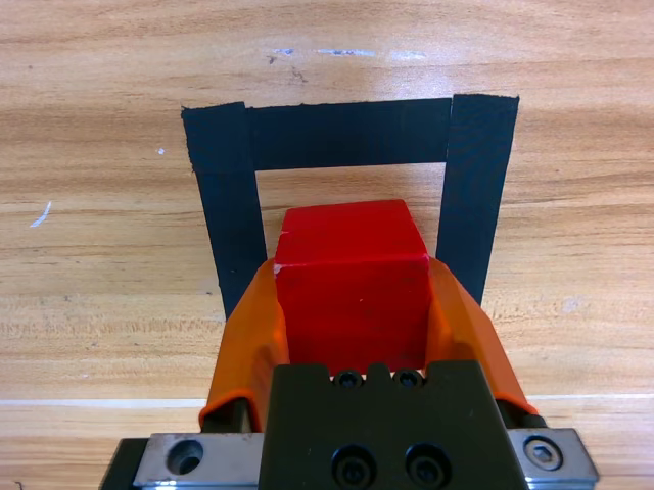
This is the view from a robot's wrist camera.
(1) how far between pixel (259, 400) and the small rigid red cube seen at (353, 280)
Measure in cm. No need to be exact. Digits only.
Solution: 4
(2) Estimate the distance between the camera and the small rigid red cube seen at (353, 280). Measure in cm. No need to be exact. Digits only.
Solution: 11
(3) By what amount is pixel (419, 20) deeper than pixel (259, 400) (cm)? No need to be exact. Digits only.
Solution: 2
